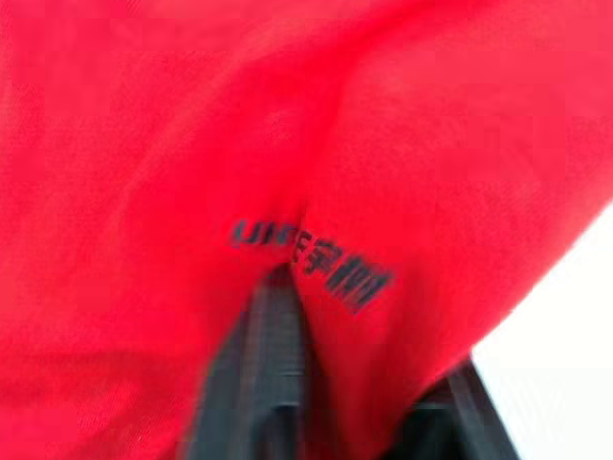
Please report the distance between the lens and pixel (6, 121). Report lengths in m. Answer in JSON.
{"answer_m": 0.090}
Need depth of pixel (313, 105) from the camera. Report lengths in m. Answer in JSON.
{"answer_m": 0.080}
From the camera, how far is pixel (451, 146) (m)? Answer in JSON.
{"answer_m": 0.061}
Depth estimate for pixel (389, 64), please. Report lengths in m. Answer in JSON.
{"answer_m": 0.071}
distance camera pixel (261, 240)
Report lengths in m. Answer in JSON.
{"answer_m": 0.085}
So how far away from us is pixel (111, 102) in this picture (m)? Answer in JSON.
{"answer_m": 0.089}
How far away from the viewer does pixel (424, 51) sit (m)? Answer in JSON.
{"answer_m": 0.069}
